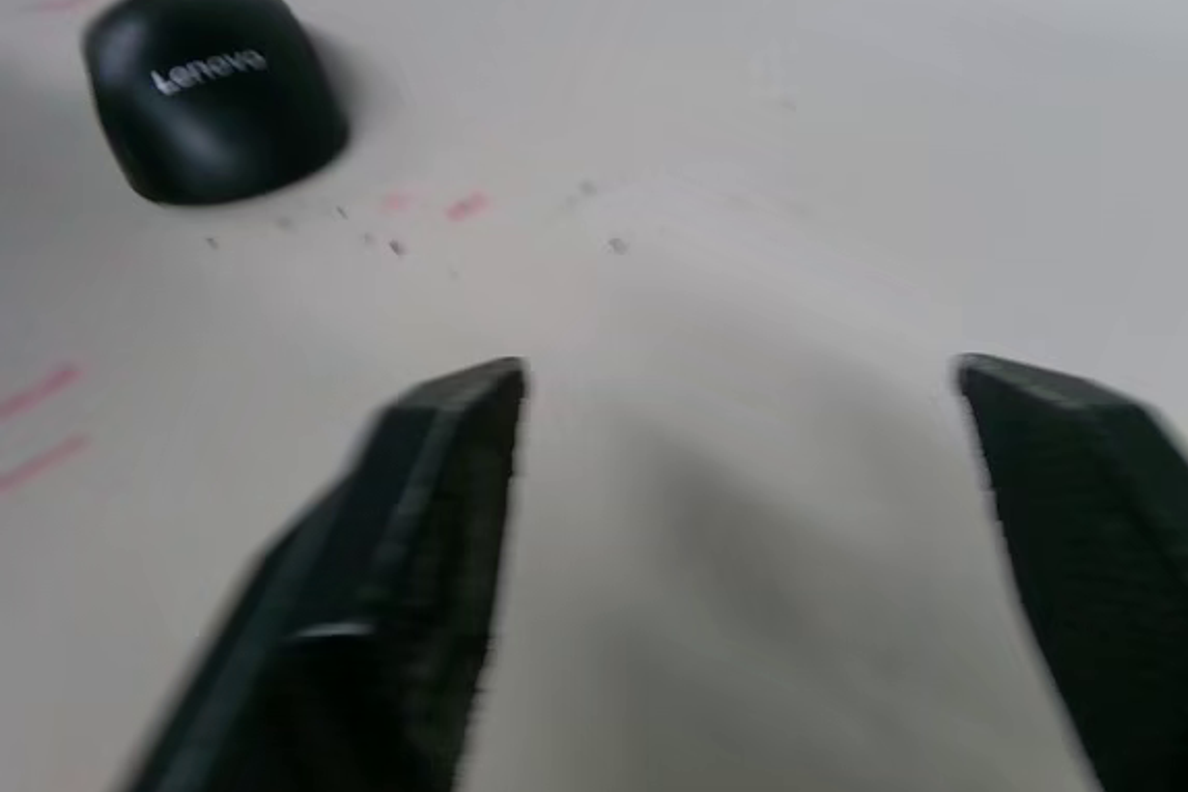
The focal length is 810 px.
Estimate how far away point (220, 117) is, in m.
0.204
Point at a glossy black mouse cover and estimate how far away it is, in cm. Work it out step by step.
Position in the image: (218, 110)
Edges: (106, 136), (310, 43)
Apparent span = √((310 - 106)² + (136 - 43)²) = 224 px
Real span ≈ 5.8 cm
Distance from the camera = focal length · real span / apparent span = 810 · 5.8 / 224 = 21.0 cm
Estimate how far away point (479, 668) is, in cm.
7.6
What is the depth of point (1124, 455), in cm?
7.0
